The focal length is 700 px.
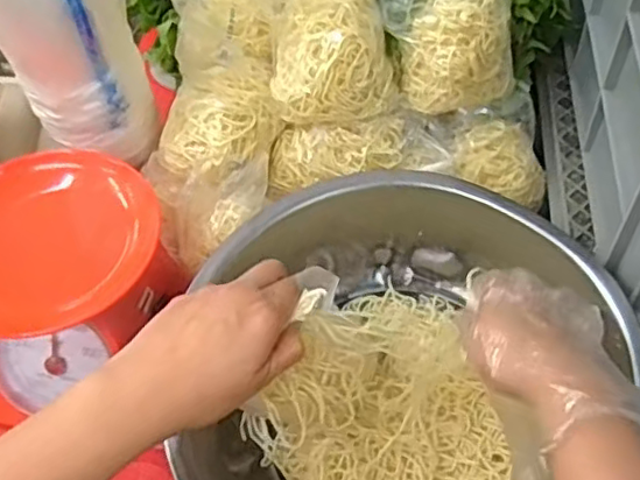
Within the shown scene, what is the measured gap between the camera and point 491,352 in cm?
46.1

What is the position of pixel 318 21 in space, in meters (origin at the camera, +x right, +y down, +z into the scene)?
(-0.001, -0.199, 0.629)

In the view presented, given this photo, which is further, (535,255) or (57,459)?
(535,255)

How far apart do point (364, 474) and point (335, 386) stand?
81 mm

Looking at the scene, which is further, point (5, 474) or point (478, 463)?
point (478, 463)

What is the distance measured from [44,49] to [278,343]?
31.6 cm

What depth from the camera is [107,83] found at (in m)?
0.601

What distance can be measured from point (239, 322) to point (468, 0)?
383mm

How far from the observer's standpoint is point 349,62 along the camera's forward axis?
0.623 m

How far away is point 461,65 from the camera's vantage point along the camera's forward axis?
2.097 feet

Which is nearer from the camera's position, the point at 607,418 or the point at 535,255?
the point at 607,418

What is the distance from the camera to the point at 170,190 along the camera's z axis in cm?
64.2

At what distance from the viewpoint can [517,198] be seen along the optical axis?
685 mm

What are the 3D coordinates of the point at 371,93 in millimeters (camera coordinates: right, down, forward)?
(48, -136, 643)

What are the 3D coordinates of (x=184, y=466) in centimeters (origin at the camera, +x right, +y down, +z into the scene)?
(-9.2, 15.6, 49.6)

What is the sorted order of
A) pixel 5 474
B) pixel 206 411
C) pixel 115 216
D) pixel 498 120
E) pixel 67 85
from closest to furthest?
pixel 5 474, pixel 206 411, pixel 115 216, pixel 67 85, pixel 498 120

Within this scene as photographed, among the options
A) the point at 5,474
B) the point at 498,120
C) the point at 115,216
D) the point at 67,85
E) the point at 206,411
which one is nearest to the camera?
the point at 5,474

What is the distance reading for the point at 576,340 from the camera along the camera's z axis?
1.510 ft

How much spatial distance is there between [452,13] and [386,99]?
0.100 m

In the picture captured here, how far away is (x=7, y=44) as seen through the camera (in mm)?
558

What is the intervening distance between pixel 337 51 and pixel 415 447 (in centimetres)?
34.4

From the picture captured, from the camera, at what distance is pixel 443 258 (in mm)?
672

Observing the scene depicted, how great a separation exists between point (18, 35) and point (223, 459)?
366 mm
